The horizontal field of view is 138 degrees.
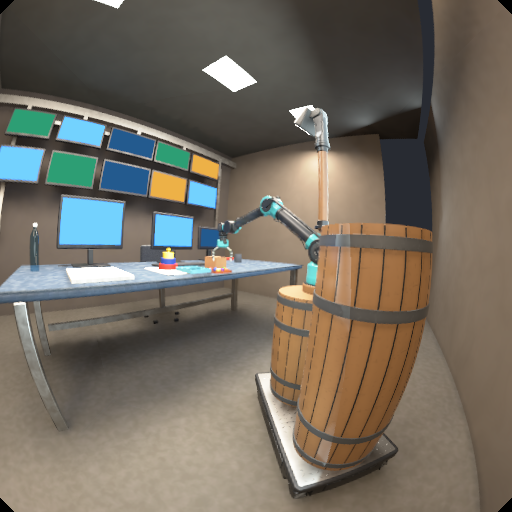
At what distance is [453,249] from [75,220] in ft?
11.35

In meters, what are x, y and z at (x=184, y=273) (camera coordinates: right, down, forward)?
(-0.459, 0.112, 1.307)

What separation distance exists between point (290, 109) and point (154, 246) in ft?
8.36

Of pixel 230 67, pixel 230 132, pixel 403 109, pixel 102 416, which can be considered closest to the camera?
pixel 102 416

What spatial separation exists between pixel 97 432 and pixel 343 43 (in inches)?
132.09

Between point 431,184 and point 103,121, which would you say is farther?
point 431,184

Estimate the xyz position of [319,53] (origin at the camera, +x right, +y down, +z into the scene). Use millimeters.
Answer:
(633, -2019, 1358)

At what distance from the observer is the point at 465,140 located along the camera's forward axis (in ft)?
3.09

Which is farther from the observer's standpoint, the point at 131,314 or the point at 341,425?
the point at 131,314

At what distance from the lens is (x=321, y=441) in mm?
478

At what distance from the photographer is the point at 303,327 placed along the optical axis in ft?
2.78

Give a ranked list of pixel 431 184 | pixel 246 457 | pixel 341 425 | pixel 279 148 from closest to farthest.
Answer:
pixel 341 425
pixel 246 457
pixel 431 184
pixel 279 148

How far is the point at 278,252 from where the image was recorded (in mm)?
3800

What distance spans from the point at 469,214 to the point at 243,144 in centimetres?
381.5

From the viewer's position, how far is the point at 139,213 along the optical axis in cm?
288.1

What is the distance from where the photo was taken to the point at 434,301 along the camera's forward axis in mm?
2131

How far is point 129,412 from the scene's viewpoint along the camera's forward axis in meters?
0.81

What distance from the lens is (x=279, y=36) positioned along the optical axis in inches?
47.17

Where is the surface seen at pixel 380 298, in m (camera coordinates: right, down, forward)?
(0.285, 0.097, 0.422)

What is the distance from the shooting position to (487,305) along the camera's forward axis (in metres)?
0.74

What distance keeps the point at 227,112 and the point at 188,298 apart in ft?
10.03

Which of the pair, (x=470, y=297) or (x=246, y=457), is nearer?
(x=246, y=457)

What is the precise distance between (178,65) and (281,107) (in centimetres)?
151.5
